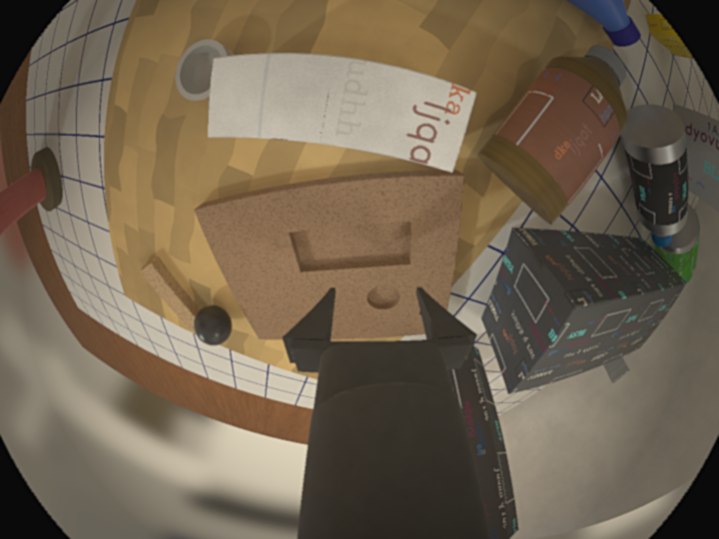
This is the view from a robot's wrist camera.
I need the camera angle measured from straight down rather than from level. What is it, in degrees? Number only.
37

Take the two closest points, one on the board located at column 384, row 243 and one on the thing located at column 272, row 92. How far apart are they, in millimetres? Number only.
12

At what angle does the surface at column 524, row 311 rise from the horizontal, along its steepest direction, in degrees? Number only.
90

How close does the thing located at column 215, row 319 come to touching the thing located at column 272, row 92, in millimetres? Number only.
171

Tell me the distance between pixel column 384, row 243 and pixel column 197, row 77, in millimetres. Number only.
180

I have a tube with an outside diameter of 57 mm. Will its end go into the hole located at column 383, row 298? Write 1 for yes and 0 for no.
0

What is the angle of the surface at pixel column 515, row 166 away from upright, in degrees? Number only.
40

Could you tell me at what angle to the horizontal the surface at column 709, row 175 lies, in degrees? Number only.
90

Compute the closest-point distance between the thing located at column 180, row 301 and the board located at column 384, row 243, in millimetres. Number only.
66

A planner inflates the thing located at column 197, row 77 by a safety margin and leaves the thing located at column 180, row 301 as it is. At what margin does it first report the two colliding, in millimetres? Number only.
164

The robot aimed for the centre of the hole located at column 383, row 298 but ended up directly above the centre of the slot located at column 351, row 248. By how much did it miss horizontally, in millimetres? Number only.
53

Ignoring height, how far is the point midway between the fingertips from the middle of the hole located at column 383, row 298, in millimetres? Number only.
29

